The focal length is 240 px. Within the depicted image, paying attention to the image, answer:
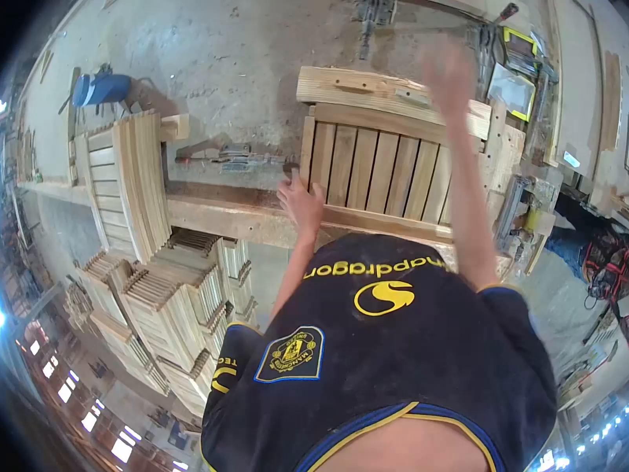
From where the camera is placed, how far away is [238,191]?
69.9cm

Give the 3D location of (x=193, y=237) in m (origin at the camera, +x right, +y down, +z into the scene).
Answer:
(-0.678, 0.005, 1.229)

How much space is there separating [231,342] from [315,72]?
578 millimetres

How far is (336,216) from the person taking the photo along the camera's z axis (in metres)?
0.626

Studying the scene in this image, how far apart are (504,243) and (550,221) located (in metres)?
0.188

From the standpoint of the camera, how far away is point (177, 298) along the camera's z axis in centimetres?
88.7

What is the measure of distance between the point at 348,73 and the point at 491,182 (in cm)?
45.7

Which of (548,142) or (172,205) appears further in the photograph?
(172,205)

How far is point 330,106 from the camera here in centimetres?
51.5

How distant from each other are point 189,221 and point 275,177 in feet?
1.107

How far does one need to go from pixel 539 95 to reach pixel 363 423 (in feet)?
2.652

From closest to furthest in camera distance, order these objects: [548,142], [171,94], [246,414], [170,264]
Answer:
1. [246,414]
2. [548,142]
3. [171,94]
4. [170,264]

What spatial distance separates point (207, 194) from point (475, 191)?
717 mm

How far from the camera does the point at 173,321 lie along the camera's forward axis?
2.744 feet

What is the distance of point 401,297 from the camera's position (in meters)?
0.263

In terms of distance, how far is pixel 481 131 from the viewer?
44.8cm

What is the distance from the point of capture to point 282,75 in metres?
0.528

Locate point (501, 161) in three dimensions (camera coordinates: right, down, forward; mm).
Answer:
(477, -198, 465)

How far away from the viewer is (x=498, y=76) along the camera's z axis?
0.390 m

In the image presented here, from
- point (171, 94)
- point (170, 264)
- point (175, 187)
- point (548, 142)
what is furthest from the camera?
point (170, 264)

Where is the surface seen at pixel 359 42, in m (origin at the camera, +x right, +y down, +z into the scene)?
(0.098, -0.488, 0.454)

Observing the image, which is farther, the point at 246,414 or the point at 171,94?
the point at 171,94
